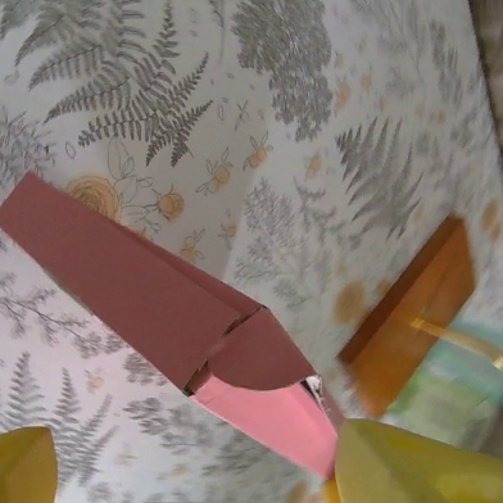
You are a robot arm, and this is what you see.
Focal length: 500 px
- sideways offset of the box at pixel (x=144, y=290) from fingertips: 1.6cm to the left
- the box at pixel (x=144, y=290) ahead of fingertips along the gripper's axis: 7.3cm
